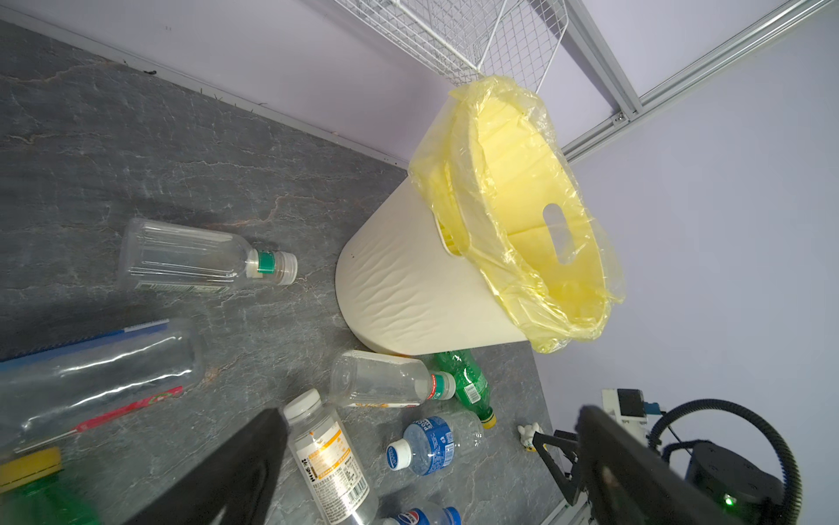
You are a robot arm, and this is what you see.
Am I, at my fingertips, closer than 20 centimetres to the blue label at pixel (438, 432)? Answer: no
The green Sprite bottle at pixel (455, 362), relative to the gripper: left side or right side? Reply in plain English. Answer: Relative to my fingers, the green Sprite bottle at pixel (455, 362) is on my right.
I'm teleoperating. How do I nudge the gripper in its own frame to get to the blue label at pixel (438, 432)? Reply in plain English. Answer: In the tool frame, the offset from the fingertips to the blue label at pixel (438, 432) is 2.3 centimetres to the right, 30.9 centimetres down and 21.2 centimetres forward.
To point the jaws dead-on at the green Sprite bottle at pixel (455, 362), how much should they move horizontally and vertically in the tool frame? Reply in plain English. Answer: The sideways and vertical offset from the gripper's axis to the green Sprite bottle at pixel (455, 362) is 5.9 centimetres to the right and 28.9 centimetres down.
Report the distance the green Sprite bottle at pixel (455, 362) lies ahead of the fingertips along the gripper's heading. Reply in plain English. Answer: Along the gripper's pointing direction, the green Sprite bottle at pixel (455, 362) lies ahead of the fingertips by 31.9 centimetres.
